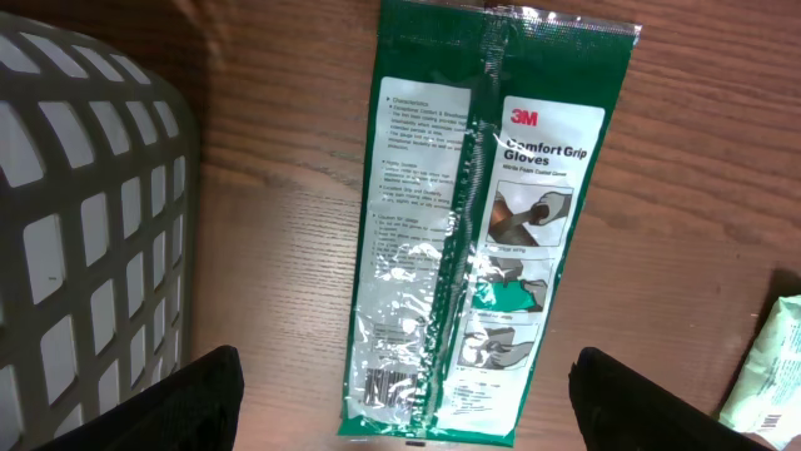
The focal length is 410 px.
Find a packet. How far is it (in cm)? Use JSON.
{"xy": [498, 77], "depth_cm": 22.5}
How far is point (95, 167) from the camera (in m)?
0.13
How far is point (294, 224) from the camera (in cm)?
26.3
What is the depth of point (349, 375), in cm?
29.5
